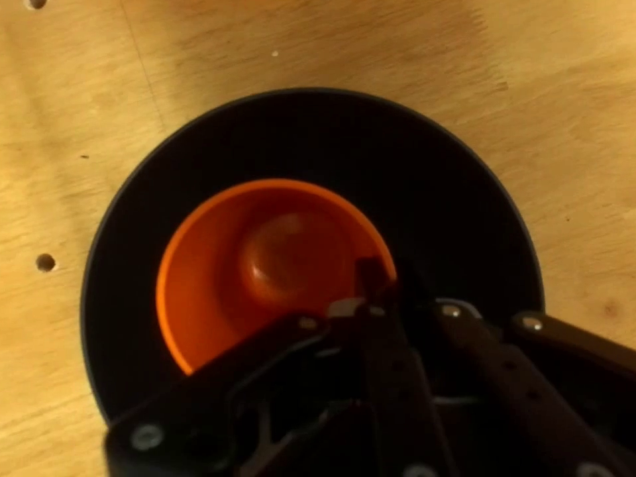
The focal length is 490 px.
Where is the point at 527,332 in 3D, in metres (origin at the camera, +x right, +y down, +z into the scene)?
(0.050, 0.023, 0.119)

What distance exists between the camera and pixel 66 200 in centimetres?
24.2

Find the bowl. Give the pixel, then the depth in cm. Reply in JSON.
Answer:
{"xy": [457, 191], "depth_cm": 18.7}

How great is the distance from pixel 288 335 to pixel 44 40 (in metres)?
0.221

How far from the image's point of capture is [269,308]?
0.212 m

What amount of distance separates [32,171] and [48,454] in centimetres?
14.4

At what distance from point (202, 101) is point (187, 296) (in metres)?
0.113

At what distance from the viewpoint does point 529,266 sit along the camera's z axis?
0.593 feet

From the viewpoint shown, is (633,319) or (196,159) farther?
(633,319)

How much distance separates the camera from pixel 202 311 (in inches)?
7.26

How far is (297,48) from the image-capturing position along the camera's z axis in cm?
24.5

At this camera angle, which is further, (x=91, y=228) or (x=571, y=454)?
(x=91, y=228)

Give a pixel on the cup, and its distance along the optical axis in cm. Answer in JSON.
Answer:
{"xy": [297, 258], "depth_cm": 21.0}

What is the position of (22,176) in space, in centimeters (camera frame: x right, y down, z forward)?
(-15.0, -3.1, 24.1)

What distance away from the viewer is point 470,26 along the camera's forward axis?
246 mm

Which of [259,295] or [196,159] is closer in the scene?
[196,159]

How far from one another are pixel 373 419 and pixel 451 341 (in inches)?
1.61

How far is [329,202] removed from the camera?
163mm

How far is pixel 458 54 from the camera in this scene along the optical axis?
246 mm
